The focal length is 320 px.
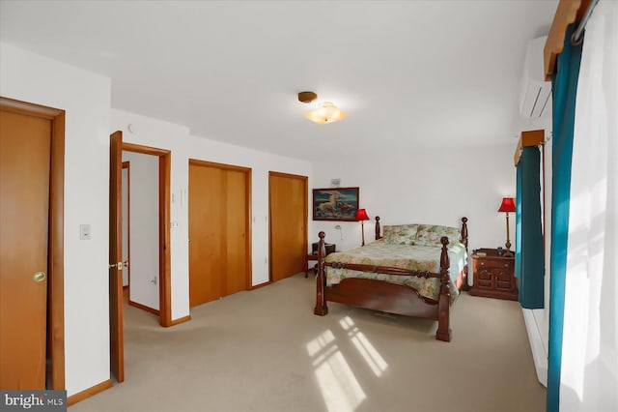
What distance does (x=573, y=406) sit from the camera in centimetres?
122

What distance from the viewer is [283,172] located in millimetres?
5695

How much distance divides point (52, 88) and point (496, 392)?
3.65 meters

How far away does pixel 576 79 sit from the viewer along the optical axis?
1.23 m

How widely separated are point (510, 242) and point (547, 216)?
257 cm

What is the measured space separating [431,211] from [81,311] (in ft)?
15.8

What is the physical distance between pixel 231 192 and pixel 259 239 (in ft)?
3.04

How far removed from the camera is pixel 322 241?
3.91 m

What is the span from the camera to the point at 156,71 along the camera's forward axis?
2215 millimetres

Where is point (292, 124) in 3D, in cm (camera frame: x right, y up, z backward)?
(-19, 92, -358)

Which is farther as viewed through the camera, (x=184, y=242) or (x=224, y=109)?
(x=184, y=242)

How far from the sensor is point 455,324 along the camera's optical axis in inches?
140

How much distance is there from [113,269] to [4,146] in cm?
103

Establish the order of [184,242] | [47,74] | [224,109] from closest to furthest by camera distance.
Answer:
1. [47,74]
2. [224,109]
3. [184,242]

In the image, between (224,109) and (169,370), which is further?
(224,109)

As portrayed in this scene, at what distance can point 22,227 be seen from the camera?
1.96 metres

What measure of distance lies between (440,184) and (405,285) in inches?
98.1

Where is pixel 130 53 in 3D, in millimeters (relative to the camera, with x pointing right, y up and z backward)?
(-1107, 945, -1973)

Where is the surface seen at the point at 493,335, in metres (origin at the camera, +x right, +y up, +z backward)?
(1.89, -1.32, -3.25)

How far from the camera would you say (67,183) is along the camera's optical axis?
2.12m

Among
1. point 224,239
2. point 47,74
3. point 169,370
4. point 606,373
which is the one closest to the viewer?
point 606,373

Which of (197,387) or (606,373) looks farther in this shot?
(197,387)

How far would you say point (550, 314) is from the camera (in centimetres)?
136
